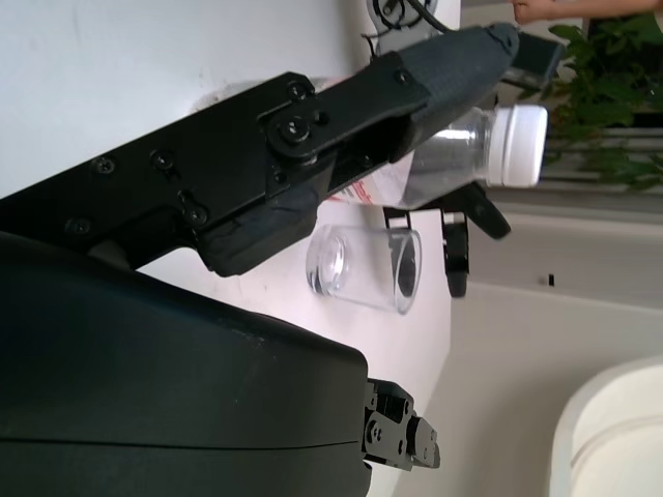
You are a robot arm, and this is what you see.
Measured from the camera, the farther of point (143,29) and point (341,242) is point (341,242).
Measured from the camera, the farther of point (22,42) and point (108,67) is point (108,67).
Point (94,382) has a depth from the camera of 5.0 cm.
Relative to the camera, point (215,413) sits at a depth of 6.3 cm.
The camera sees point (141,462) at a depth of 5.4 cm.
